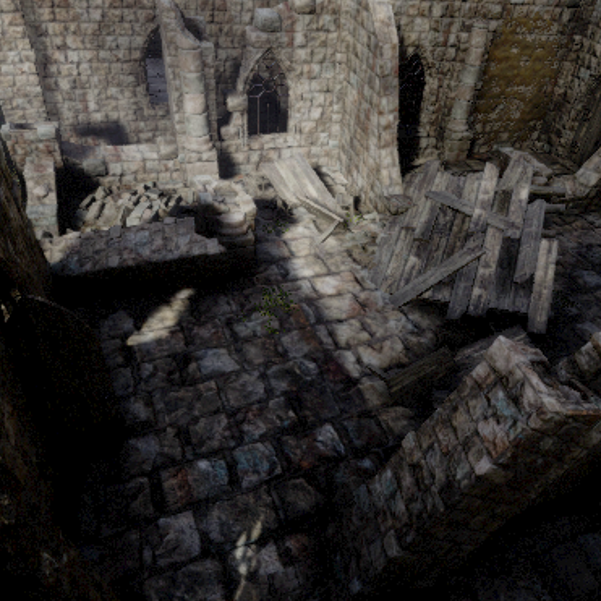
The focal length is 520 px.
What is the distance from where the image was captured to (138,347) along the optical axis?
1232cm

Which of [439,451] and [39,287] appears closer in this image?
[439,451]

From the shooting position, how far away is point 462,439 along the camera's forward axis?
682 centimetres

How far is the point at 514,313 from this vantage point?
12.8 m

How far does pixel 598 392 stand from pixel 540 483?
60.9 inches

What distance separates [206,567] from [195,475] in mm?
1730

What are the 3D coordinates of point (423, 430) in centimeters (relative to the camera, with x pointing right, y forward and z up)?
(187, 755, -194)

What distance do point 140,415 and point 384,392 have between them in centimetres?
516

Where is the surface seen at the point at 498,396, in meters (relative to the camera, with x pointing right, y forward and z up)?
(2.61, 6.54, -1.25)

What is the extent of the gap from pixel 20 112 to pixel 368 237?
12599mm

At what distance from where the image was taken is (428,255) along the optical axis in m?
14.6

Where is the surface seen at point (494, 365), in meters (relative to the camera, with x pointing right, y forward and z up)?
(2.65, 6.75, -0.88)

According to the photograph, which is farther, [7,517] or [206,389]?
[206,389]

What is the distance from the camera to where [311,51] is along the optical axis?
1690 cm

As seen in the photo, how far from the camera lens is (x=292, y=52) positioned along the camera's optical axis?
16.7 meters

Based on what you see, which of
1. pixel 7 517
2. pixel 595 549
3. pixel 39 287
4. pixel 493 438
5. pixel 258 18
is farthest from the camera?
pixel 258 18

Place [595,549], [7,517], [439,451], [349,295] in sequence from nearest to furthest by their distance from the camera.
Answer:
[7,517], [439,451], [595,549], [349,295]

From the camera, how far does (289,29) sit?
16.3 metres

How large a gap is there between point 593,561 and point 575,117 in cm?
1802

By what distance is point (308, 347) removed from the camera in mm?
12431

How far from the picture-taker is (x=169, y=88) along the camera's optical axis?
16673mm

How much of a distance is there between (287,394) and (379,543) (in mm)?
4331

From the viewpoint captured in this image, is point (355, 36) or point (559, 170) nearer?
point (355, 36)
